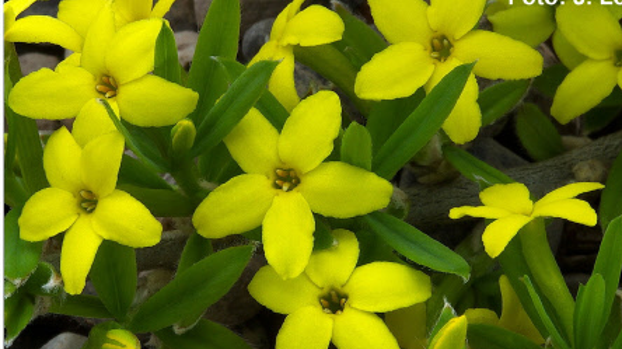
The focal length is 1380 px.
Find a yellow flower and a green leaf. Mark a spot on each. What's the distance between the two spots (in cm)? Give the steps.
Yellow flower: pixel (289, 184), depth ≈ 13.7 cm
Green leaf: pixel (215, 46), depth ≈ 14.5 cm
Gap across the image ≈ 1.6 cm
Depth gap = 14.5 - 13.7 = 0.8 cm
Straight-line distance = √(gap across the image² + depth gap²) = √(1.6² + 0.8²) = 1.8 cm
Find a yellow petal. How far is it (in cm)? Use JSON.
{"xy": [343, 191], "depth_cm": 13.4}
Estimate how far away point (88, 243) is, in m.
0.132
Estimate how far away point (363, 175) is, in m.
0.135
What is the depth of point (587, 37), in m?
0.154
